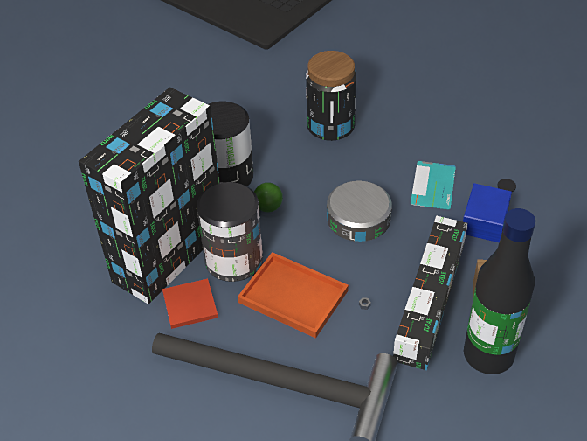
What's the additional depth of the jar at (331,95) compared with the box at (152,192)? [m]
0.22
How much distance separates the camera from the point at (9,24)? [m]
1.53
Compute the norm of the vector from the point at (450,170) to the box at (152,192). [m]
0.45
From the camera, how far is the bottle at (501,297)? [m]
0.94
